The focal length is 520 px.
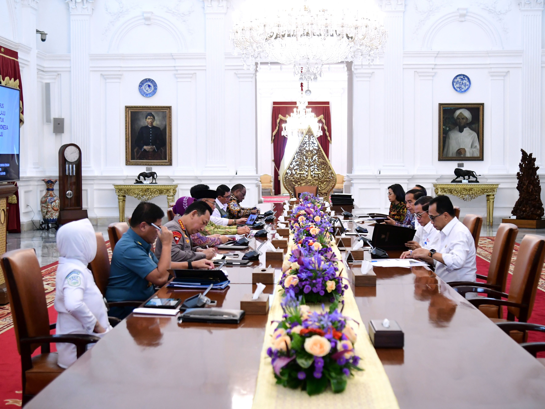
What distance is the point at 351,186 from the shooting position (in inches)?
446

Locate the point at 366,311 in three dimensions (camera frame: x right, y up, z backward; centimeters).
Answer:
(43, -48, -238)

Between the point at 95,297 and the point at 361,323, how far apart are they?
1.28 m

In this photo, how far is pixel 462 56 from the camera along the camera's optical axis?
11.1m

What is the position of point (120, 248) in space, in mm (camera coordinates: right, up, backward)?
(-911, -263, -3153)

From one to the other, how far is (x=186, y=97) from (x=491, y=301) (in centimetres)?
942

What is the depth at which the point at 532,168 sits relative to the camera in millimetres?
10340

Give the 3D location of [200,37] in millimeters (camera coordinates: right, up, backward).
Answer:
(-1545, 3586, -11305)

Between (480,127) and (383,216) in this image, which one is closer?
(383,216)

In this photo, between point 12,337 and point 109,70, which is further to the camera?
point 109,70

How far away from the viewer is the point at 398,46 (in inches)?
437

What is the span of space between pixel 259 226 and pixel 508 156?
754 centimetres

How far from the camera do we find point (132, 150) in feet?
37.3

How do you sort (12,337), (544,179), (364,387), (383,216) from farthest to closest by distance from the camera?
(544,179)
(383,216)
(12,337)
(364,387)

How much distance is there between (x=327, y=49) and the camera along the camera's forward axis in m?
7.05

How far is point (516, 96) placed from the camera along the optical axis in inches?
438

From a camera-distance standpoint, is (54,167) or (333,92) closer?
(54,167)

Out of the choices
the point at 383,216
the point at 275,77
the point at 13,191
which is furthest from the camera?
the point at 275,77

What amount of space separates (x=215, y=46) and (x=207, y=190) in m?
6.32

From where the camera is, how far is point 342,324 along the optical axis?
1494 mm

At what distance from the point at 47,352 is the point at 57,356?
99mm

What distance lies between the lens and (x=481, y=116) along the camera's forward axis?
439 inches

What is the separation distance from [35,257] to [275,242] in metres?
2.12
